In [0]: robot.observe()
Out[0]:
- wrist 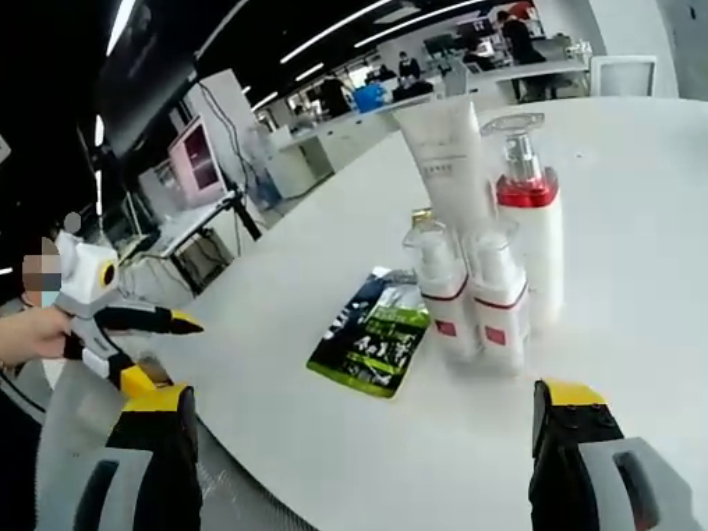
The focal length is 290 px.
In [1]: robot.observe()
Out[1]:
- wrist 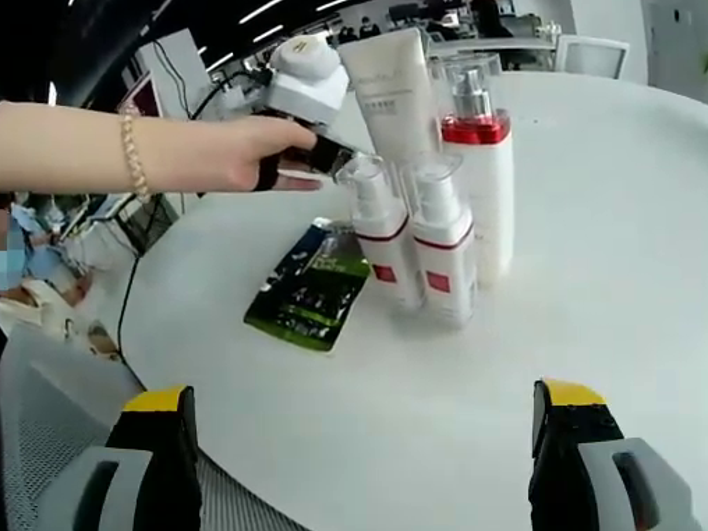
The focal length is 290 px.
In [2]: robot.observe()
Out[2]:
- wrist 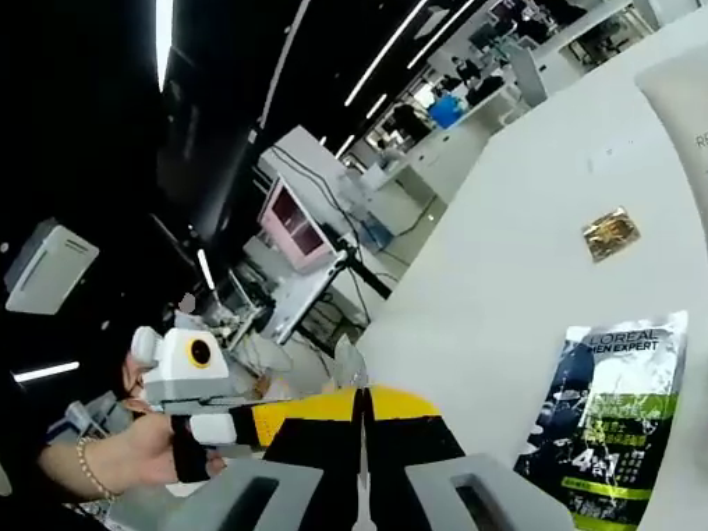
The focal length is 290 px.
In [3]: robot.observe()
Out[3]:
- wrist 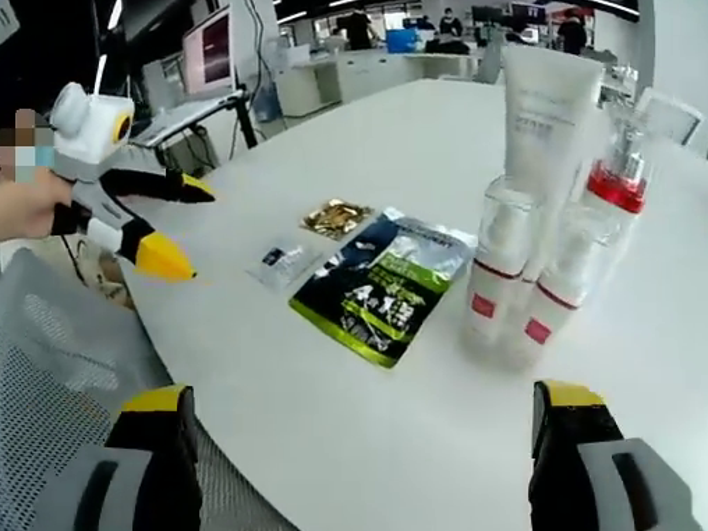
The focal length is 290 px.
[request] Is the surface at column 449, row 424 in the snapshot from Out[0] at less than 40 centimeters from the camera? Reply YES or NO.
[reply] YES
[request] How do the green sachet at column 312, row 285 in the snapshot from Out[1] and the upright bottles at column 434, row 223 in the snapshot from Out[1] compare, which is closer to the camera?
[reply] the upright bottles
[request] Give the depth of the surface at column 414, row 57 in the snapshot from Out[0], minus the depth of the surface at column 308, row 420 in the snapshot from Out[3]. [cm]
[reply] 396.2 centimeters
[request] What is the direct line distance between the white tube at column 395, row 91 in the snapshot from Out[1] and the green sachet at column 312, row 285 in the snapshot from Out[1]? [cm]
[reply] around 18.6 centimeters
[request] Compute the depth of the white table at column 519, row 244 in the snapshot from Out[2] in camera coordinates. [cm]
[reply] around 38.2 centimeters
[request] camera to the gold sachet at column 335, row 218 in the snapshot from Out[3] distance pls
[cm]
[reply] around 34.6 centimeters
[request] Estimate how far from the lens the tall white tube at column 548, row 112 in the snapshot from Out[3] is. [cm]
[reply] around 11.7 centimeters
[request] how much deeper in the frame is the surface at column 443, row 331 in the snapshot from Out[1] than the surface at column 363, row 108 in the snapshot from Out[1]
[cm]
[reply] around 2.9 centimeters
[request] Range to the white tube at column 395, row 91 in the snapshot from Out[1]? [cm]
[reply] around 15.5 centimeters
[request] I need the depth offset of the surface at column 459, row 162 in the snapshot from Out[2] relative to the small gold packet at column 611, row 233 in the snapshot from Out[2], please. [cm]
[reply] around 227.7 centimeters
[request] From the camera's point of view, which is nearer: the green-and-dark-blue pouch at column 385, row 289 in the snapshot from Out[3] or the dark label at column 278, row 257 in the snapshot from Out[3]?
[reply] the green-and-dark-blue pouch
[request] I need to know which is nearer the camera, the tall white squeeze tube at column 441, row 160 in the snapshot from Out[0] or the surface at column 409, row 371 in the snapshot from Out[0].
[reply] the tall white squeeze tube at column 441, row 160 in the snapshot from Out[0]
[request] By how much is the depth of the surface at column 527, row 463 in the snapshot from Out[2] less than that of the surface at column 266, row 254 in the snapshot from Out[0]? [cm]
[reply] 46.6 centimeters
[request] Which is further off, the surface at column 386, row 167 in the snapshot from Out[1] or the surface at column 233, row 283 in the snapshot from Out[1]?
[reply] the surface at column 233, row 283 in the snapshot from Out[1]
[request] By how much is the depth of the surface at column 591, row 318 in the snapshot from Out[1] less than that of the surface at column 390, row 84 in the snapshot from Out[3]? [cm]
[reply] 216.7 centimeters
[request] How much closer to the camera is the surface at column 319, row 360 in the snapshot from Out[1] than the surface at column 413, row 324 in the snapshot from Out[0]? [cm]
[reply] 5.8 centimeters
